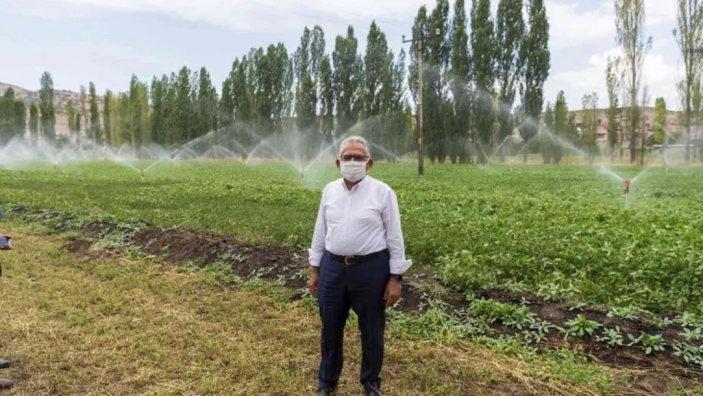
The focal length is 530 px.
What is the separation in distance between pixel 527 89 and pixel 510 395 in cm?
3831

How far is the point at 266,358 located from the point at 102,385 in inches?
44.7

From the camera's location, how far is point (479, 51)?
38.2 m

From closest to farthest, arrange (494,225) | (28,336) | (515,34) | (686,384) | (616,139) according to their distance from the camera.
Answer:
(686,384) → (28,336) → (494,225) → (515,34) → (616,139)

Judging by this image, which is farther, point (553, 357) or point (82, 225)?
point (82, 225)

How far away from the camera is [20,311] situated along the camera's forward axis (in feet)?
16.9

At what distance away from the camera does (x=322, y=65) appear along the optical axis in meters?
46.0

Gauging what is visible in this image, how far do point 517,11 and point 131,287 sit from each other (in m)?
38.1

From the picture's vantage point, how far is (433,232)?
787 centimetres

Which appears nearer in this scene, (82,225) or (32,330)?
(32,330)

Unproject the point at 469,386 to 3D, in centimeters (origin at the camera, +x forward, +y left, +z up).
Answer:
(361, -80, -128)

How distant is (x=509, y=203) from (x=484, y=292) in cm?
660

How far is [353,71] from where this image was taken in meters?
45.0

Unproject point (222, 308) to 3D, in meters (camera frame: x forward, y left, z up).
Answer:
(5.29, 1.28, -1.10)

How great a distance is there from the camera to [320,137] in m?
47.7

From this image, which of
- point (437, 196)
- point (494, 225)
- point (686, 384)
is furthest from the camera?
point (437, 196)

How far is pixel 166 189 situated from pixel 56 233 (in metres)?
6.64

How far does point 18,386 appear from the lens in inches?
144

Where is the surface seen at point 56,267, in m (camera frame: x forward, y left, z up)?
(7.02, 3.89, -0.91)

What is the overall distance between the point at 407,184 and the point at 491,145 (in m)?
24.1

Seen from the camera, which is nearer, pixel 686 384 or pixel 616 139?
pixel 686 384

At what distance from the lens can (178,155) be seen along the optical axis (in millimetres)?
51219

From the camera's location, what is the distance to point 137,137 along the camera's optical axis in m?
63.2
